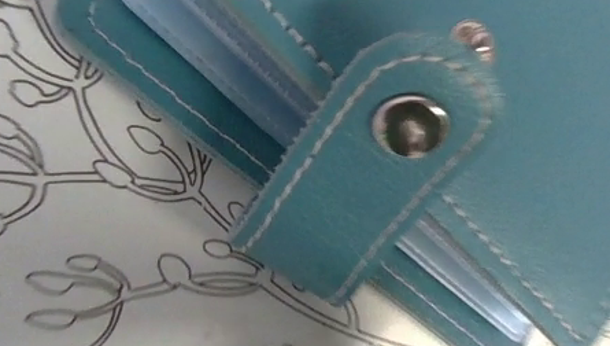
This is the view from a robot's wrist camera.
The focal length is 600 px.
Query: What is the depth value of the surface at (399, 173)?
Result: ~7.9 cm
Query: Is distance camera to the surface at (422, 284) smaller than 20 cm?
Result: yes
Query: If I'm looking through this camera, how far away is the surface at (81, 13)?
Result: ~9.2 cm
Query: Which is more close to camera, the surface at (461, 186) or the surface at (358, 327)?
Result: the surface at (461, 186)
